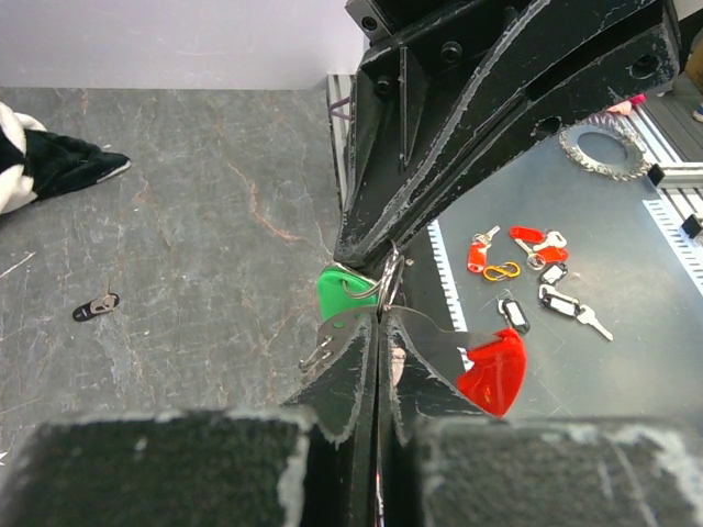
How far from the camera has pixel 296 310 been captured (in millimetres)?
556

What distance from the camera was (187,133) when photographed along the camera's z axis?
2.427ft

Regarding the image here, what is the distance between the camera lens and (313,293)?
1.874 ft

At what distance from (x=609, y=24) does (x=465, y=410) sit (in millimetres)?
118

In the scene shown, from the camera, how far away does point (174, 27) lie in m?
0.77

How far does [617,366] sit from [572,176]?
33.0cm

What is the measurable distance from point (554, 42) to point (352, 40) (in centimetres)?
75.3

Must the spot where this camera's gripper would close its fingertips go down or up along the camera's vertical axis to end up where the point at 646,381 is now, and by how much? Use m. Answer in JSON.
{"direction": "down", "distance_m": 0.116}

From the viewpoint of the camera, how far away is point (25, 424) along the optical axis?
1.524 ft

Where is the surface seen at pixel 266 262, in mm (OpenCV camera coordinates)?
(-104, -1, 596)

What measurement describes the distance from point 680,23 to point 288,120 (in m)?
0.68

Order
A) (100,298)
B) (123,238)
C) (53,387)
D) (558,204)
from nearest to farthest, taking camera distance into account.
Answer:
(53,387) → (100,298) → (123,238) → (558,204)

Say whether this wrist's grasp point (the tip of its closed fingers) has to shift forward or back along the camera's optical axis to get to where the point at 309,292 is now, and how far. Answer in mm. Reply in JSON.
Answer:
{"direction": "forward", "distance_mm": 422}

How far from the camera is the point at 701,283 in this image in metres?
0.61

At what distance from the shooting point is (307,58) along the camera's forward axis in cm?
83.0

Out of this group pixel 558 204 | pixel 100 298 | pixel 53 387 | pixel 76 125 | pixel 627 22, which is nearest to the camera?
pixel 627 22

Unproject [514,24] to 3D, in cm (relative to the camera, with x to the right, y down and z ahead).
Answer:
(4.7, -6.8, 13.2)

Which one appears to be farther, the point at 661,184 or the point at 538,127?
the point at 661,184

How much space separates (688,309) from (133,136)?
0.81m

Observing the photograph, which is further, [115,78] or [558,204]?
[115,78]

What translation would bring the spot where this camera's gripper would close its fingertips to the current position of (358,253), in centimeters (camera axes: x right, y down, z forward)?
(-0.6, -2.2, 0.4)

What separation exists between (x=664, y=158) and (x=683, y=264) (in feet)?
0.79

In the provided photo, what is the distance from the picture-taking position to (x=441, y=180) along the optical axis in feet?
0.49

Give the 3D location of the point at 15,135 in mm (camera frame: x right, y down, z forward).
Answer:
(-396, -152, 588)

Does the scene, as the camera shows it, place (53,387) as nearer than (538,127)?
No

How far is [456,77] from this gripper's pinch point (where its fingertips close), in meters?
0.09

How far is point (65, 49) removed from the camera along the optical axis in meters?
0.78
